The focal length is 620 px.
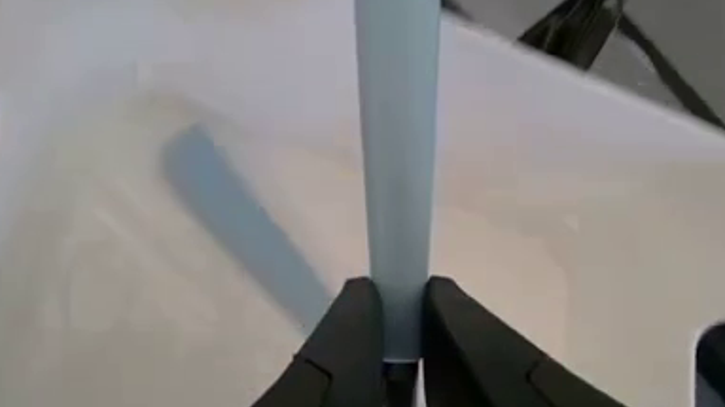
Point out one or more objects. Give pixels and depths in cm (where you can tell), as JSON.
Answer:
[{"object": "smooth white plastic bin", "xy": [203, 233], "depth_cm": 17.6}, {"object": "slim pale-blue-handled spoon", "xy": [390, 82]}]

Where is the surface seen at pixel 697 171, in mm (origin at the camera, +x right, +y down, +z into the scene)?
(88, -8, 167)

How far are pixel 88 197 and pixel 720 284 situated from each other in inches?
6.81

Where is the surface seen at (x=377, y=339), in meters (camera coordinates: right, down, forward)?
(0.002, 0.018, 0.083)

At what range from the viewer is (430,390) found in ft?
0.296

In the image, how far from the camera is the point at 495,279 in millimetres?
209

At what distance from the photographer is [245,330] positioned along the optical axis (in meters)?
0.173

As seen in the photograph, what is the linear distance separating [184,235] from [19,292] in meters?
0.044

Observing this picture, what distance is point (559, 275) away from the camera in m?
0.216

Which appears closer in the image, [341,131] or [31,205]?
[31,205]

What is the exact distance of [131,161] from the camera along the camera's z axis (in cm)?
17.3

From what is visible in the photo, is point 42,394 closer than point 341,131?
Yes

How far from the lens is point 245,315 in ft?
0.572

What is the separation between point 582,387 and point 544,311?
0.150m

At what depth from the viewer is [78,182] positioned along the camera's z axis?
166mm

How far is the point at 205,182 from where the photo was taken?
0.180 metres

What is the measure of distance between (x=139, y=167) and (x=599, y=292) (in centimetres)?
14.8

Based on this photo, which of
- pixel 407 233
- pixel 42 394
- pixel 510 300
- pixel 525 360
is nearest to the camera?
pixel 525 360
